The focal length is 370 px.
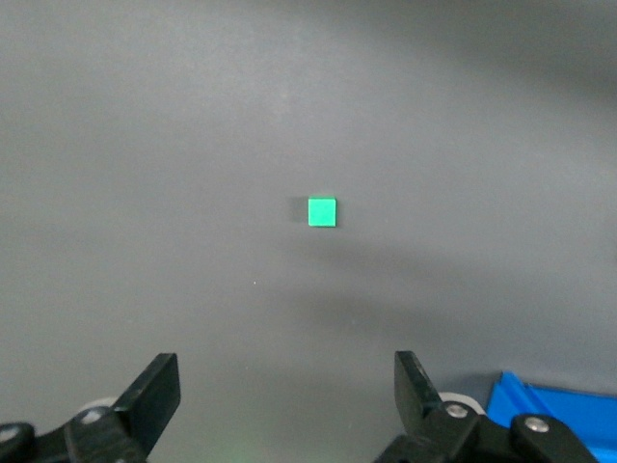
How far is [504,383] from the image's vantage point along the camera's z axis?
564 millimetres

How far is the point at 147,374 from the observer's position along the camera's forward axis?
0.131 metres

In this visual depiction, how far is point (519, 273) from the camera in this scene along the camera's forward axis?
21.09 inches

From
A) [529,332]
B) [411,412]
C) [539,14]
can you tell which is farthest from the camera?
[529,332]

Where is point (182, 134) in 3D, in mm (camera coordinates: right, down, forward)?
(-175, -137, 505)

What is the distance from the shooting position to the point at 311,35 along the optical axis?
1.550 feet

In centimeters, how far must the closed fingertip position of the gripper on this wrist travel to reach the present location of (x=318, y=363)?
43.4

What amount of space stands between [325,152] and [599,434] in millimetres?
518

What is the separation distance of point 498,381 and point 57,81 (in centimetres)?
76.8

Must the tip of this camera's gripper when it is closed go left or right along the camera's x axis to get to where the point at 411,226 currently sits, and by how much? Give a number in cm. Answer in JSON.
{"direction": "right", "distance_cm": 15.0}

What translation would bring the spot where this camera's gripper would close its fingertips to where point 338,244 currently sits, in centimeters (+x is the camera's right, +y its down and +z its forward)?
(4.9, -5.0, 36.9)

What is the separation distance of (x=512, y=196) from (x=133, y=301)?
1.867 ft

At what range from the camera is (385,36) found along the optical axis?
0.470m

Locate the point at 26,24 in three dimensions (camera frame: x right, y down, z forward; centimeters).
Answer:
(-36.7, -27.2, 47.9)

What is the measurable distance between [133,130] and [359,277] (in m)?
0.374

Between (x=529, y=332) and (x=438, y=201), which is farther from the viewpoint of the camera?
(x=529, y=332)

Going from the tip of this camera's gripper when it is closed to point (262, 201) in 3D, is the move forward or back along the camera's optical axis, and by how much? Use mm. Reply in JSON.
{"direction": "forward", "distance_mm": 358}

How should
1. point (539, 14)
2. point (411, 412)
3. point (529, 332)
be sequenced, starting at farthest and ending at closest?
1. point (529, 332)
2. point (539, 14)
3. point (411, 412)

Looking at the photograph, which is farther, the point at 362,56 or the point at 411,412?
the point at 362,56

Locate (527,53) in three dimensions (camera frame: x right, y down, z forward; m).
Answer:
(0.275, -0.231, 0.470)

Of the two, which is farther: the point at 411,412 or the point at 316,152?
the point at 316,152

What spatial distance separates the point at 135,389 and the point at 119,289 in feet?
1.629

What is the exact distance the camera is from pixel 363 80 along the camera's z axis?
0.483 meters

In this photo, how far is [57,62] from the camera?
48.8cm

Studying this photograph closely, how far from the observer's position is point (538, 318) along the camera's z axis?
0.550m

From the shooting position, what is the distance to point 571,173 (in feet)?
1.647

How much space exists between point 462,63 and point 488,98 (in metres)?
0.057
